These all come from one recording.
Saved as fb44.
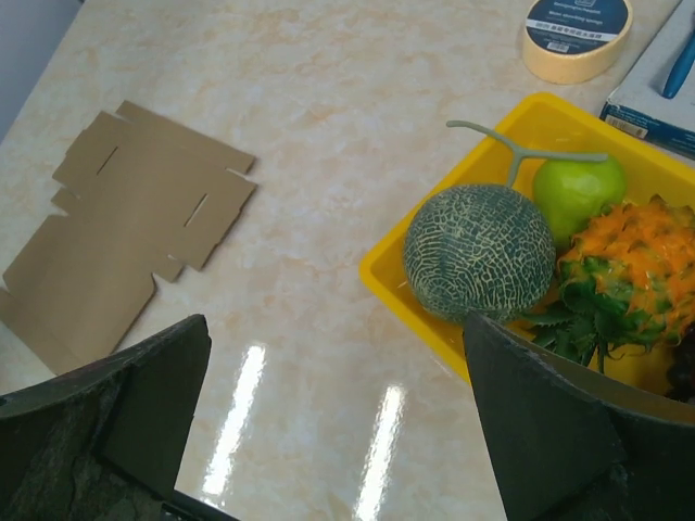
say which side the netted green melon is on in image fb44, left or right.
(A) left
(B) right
(B) right

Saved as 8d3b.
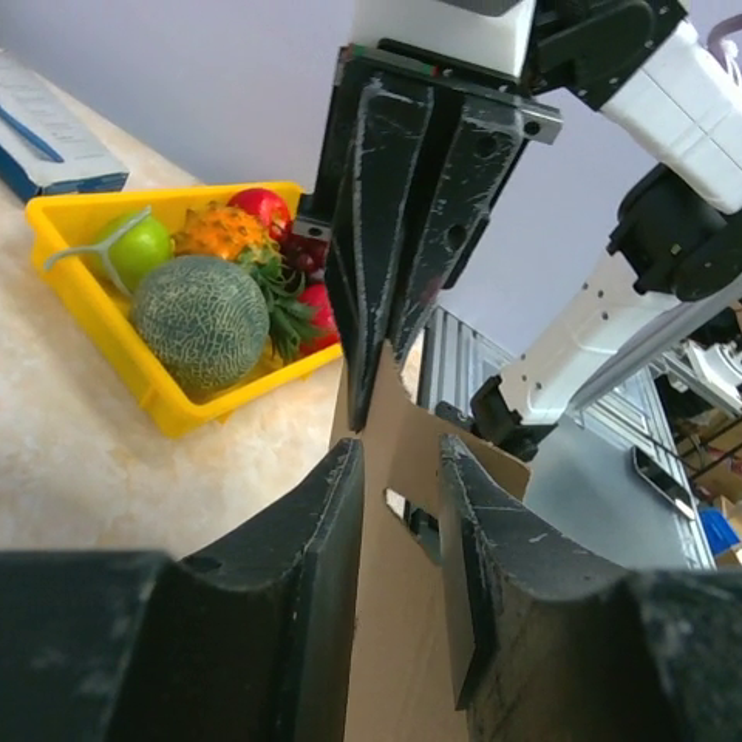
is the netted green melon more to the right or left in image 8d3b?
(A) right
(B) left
(B) left

